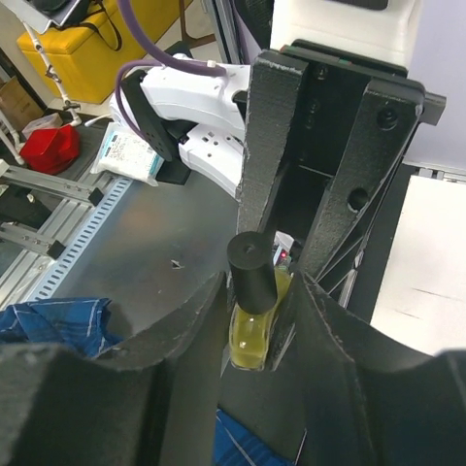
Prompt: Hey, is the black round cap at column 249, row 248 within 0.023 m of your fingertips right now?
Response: no

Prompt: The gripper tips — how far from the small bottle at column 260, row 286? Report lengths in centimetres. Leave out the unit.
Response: 2.5

